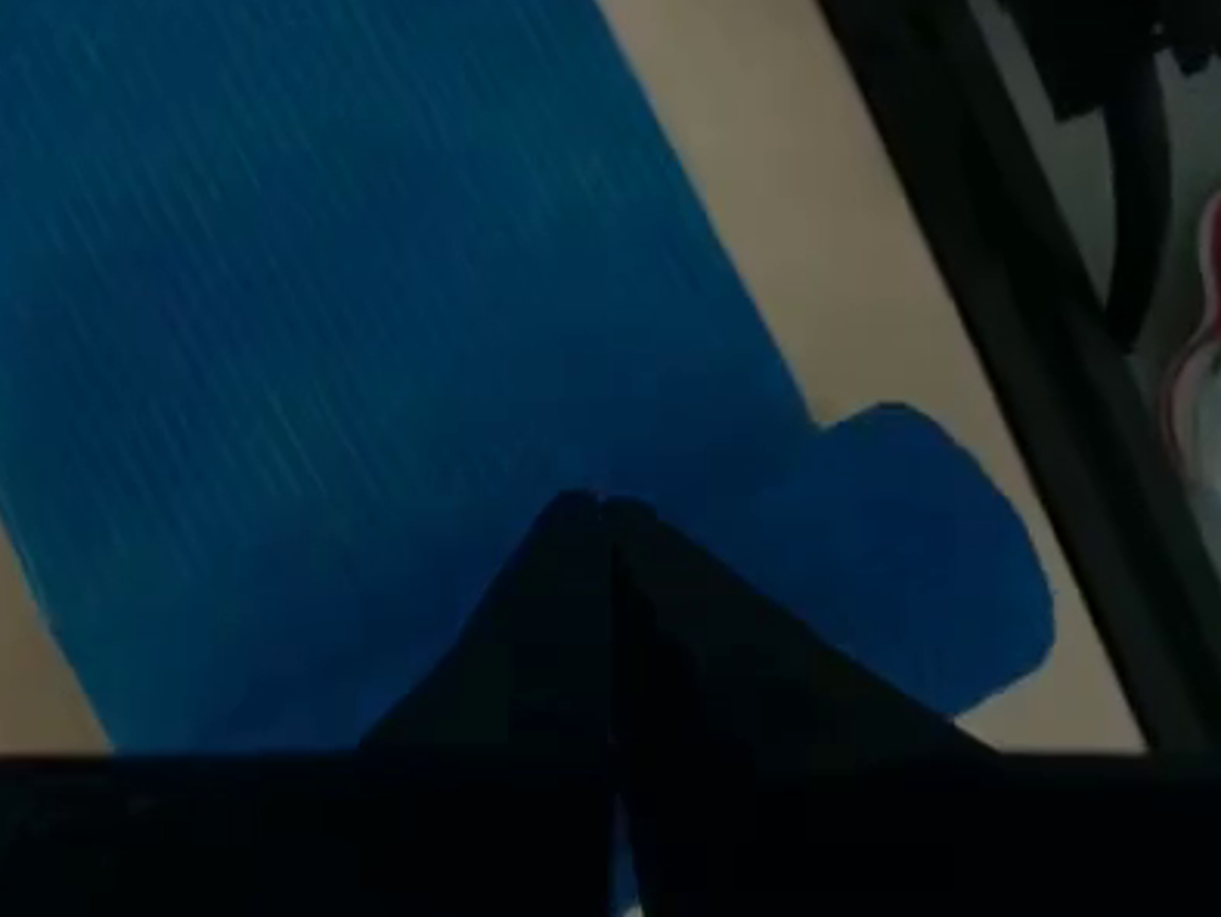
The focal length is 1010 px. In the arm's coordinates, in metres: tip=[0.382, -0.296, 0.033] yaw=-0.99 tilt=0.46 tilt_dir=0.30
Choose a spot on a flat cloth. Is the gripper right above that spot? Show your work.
Flat cloth: pixel (444, 472)
Going straight down, the gripper lands at: (568, 529)
Offset right in the picture ≈ -0.017 m
Offset up in the picture ≈ 0.007 m
Picture right, in the arm's axes = (cos(yaw), sin(yaw)) = (cos(-0.99), sin(-0.99)) = (0.549, -0.836)
Picture up, in the arm's axes = (-sin(yaw), cos(yaw)) = (0.836, 0.549)
Move = offset right × picture right + offset up × picture up = -0.017 × (0.549, -0.836) + 0.007 × (0.836, 0.549) = (-0.003, 0.018) m
Target = tip + move = (0.382, -0.296) + (-0.003, 0.018) = (0.379, -0.278) m
Length of the move = √((-0.003)² + 0.018²) = 0.018 m
Lined up (within 0.02 m)? 0.018 < 0.02, so yes
